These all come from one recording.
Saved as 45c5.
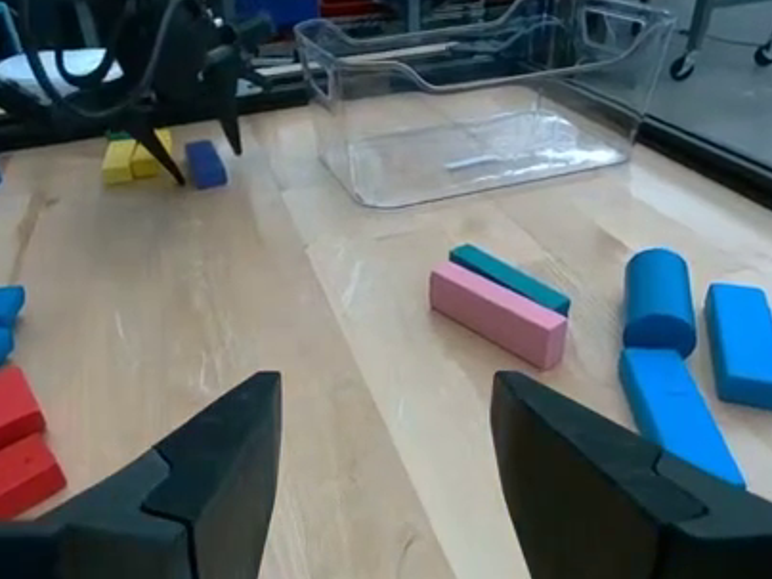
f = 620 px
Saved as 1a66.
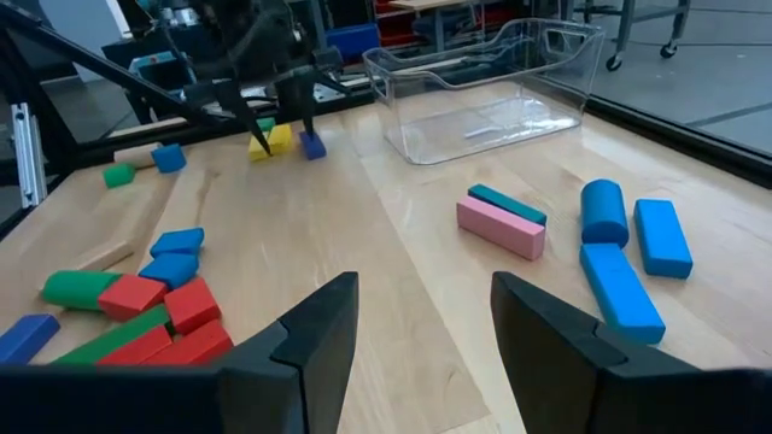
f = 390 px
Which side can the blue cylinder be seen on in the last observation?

Right.

